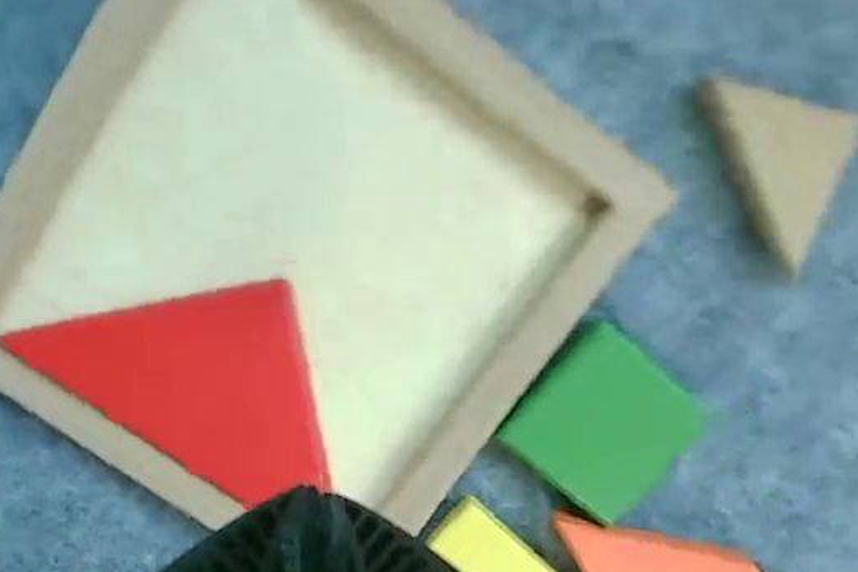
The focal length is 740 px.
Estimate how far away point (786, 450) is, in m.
0.175
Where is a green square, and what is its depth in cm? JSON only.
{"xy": [600, 420], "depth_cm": 16.6}
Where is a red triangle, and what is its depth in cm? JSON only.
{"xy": [202, 377], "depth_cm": 16.7}
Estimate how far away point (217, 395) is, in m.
0.168
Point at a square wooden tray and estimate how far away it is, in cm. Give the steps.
Position in the image: (318, 171)
Edges: (56, 87), (519, 393)
Size in the image = sqrt((519 - 56)^2 + (393 - 87)^2) = 555 px
True size ≈ 11.8 cm
Distance = focal length * true size / size in the image = 740 * 11.8 / 555 = 15.7 cm
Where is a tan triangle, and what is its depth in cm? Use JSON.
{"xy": [779, 156], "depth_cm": 15.3}
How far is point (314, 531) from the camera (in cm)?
10.9
